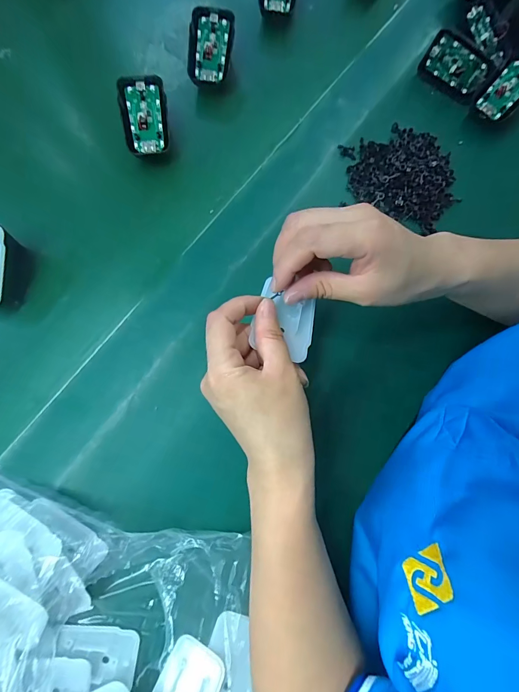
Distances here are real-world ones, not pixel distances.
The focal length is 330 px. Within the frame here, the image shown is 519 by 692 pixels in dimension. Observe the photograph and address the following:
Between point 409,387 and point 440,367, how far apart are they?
0.114 ft

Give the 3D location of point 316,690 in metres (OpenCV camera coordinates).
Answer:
(0.035, 0.207, 0.201)

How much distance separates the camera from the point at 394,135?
358 mm

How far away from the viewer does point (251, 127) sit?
504mm

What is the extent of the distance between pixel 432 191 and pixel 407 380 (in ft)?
0.64

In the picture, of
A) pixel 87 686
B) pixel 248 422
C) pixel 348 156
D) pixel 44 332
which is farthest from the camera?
pixel 348 156

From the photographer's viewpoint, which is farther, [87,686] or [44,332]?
[44,332]

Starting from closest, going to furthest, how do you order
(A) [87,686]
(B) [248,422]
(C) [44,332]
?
(B) [248,422]
(A) [87,686]
(C) [44,332]

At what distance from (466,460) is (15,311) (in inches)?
14.75

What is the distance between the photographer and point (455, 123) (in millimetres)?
366

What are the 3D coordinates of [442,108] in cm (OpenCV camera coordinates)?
(20.7, -26.8, 37.6)

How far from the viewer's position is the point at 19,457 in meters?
0.27

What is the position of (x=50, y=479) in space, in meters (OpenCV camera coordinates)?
(-0.167, 0.107, 0.266)

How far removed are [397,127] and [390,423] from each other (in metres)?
0.31

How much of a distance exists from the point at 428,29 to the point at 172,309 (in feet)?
1.45

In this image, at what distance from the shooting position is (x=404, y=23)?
39.1cm

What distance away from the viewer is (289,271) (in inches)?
8.47

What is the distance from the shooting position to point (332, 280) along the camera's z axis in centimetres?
23.0

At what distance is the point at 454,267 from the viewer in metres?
0.23

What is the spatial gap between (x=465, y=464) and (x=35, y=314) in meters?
0.36

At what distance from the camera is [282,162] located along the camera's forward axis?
0.34m

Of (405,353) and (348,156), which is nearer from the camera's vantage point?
(405,353)
